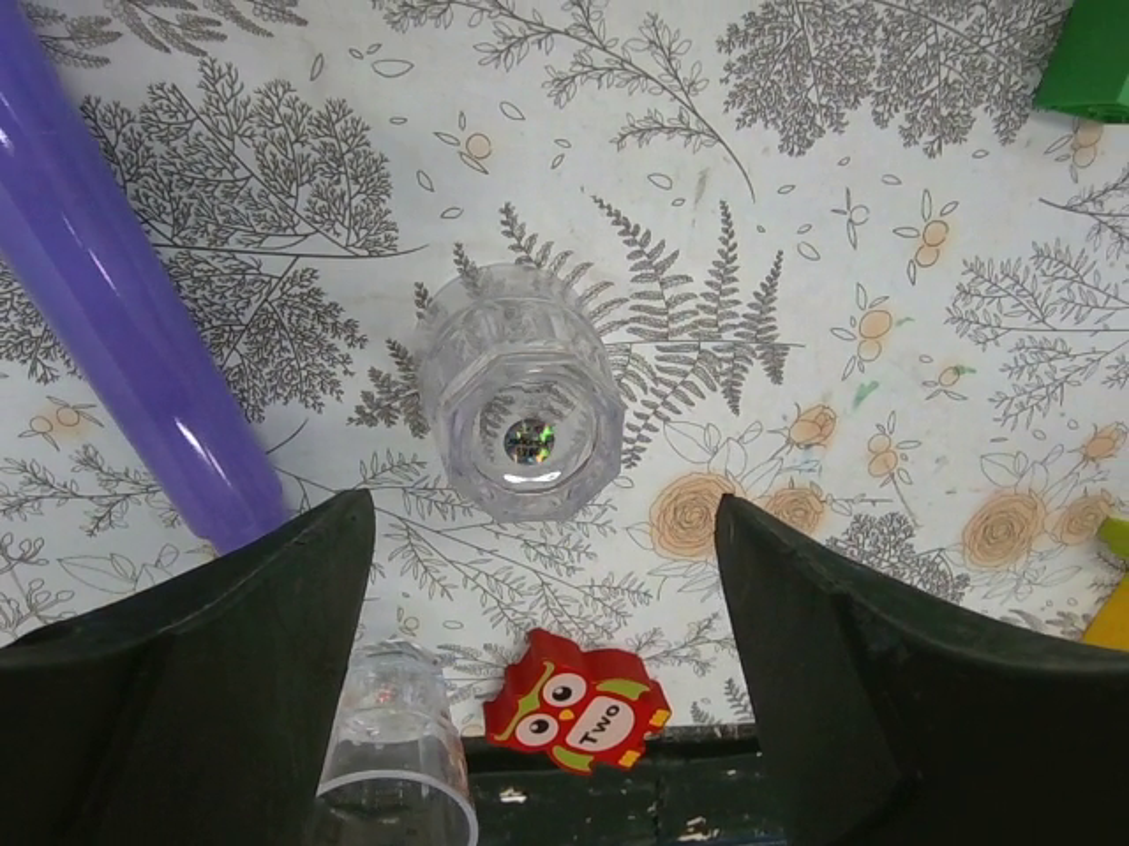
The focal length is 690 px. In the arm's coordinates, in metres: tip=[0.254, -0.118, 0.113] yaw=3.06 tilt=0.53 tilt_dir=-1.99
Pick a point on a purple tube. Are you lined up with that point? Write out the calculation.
Purple tube: at (76, 247)
Where the gripper would land: (524, 459)
Offset right in the image ≈ -0.109 m
Offset up in the image ≈ 0.050 m
Image right, in the arm's axes = (cos(yaw), sin(yaw)) = (cos(3.06), sin(3.06)) = (-0.997, 0.082)
Image up, in the arm's axes = (-sin(yaw), cos(yaw)) = (-0.082, -0.997)
Move = offset right * image right + offset up * image up = -0.109 * (-0.997, 0.082) + 0.050 * (-0.082, -0.997) = (0.105, -0.059) m
Target = tip + move = (0.254, -0.118) + (0.105, -0.059) = (0.359, -0.177) m
Distance to move = sqrt(0.105^2 + (-0.059)^2) = 0.120 m
Lined up (within 0.02 m)? 0.120 >= 0.02, so no
